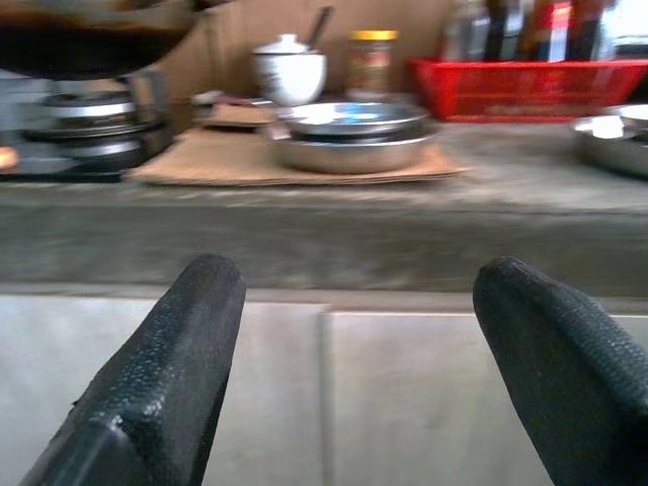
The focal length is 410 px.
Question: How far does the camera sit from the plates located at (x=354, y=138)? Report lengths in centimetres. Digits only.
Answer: 32.0

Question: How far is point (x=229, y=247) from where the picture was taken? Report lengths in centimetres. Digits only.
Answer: 32.0

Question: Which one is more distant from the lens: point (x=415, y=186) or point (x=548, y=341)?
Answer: point (x=415, y=186)

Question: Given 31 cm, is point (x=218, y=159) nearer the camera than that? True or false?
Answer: False.

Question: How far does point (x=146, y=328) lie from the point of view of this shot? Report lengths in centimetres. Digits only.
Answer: 6.6

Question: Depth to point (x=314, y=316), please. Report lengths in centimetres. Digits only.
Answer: 34.6

